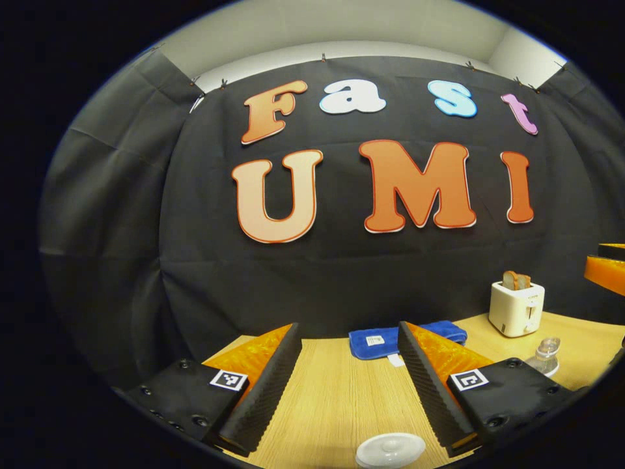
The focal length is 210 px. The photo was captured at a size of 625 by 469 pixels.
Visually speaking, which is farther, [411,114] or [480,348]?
[411,114]

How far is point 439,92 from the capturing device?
0.49 meters

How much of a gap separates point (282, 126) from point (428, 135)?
47.8 cm

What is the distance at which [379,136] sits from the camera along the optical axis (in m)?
0.55

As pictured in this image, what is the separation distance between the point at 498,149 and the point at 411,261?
551 mm

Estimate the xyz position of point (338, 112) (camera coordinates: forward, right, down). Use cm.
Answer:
(57.2, 6.7, -45.6)

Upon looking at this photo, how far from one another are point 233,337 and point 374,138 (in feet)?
2.98

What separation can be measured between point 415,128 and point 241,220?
64.1cm

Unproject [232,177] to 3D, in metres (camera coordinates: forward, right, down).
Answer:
(0.632, -0.272, -0.211)

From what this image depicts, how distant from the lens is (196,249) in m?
0.64

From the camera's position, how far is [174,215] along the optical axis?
25.12 inches

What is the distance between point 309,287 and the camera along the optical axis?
0.61m

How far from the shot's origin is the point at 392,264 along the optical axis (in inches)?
22.00

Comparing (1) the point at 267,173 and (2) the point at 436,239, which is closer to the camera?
(2) the point at 436,239

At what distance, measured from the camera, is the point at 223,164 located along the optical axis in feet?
2.09

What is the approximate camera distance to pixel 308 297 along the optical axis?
0.61m

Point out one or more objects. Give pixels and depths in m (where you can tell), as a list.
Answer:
- wooden table [347,397]
- clear water bottle [547,355]
- white toaster [516,306]: 0.303 m
- white teacup lid [389,449]
- folded blue towel [377,342]: 0.508 m
